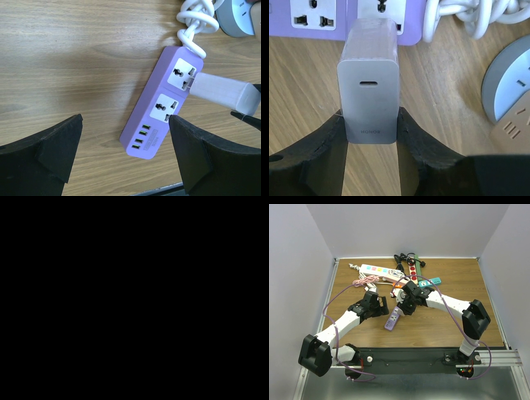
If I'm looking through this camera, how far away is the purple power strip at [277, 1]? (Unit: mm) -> 160 mm
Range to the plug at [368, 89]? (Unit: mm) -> 112 mm
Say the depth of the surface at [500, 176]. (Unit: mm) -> 34 mm
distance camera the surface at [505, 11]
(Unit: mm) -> 170 mm
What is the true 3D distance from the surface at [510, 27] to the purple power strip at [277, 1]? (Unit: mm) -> 185 mm
